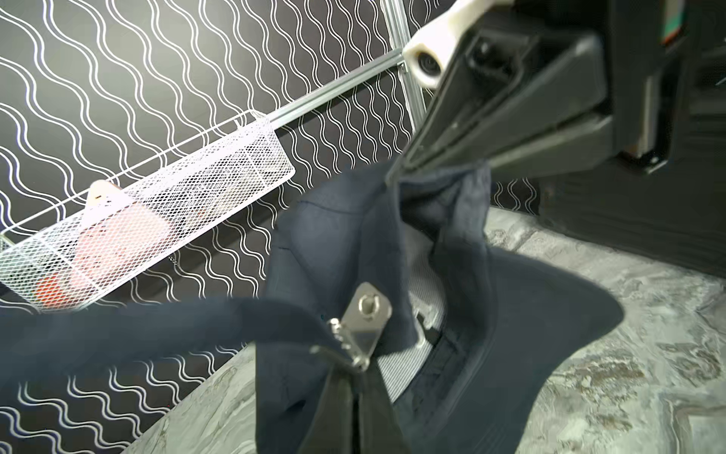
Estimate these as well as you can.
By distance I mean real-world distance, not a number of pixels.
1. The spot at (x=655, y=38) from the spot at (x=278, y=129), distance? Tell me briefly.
Approximately 0.571 meters.
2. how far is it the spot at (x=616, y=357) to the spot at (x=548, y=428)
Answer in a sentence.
The distance is about 0.134 meters.
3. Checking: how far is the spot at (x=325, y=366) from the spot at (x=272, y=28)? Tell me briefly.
Around 0.619 meters, point to point.
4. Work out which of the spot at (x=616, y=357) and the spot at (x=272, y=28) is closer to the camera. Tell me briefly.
Closer: the spot at (x=616, y=357)
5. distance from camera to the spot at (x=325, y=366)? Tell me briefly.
0.121 meters.
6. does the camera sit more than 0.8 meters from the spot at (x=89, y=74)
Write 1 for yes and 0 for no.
0
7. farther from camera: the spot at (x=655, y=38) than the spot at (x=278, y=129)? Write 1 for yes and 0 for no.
0
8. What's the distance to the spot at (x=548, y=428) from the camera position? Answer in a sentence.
That's 0.311 meters.
